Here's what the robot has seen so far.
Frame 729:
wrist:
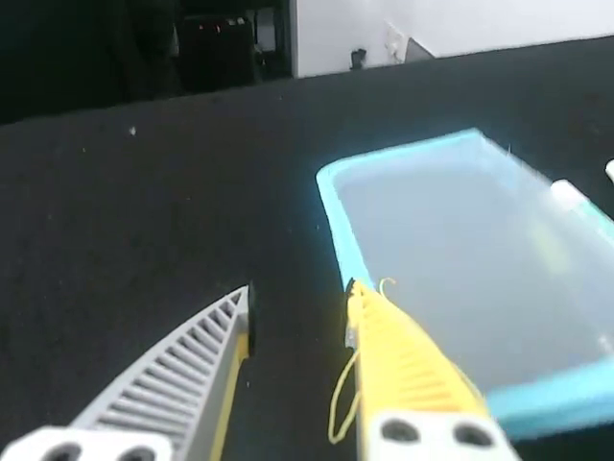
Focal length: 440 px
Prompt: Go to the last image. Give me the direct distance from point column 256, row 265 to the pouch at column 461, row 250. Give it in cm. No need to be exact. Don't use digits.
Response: thirteen centimetres

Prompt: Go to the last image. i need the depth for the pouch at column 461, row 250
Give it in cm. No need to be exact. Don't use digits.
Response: twenty-eight centimetres

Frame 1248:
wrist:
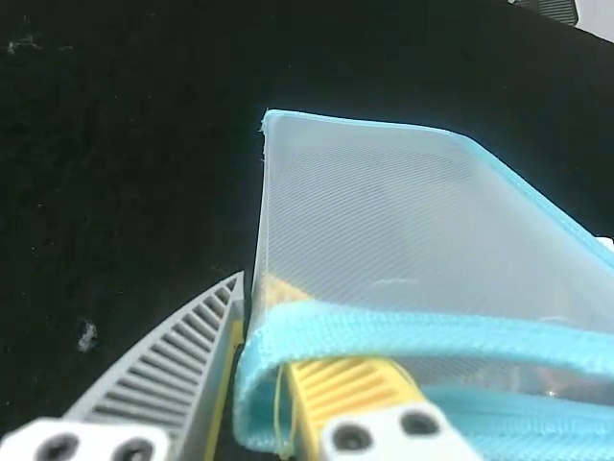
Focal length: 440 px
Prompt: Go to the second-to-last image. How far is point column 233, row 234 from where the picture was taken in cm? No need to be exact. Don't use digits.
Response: thirty centimetres

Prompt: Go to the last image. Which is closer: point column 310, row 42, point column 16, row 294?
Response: point column 16, row 294

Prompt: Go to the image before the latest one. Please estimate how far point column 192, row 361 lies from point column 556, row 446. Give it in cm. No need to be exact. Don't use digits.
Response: nineteen centimetres

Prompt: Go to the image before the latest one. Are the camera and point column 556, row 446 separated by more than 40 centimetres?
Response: no

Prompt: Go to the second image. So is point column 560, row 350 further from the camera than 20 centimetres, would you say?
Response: no

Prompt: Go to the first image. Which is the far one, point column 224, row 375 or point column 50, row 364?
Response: point column 50, row 364

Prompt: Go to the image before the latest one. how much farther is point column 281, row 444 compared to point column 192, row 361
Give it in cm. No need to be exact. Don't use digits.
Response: eleven centimetres

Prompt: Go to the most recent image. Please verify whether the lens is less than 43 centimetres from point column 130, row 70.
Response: yes

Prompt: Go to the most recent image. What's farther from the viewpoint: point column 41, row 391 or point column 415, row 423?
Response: point column 41, row 391

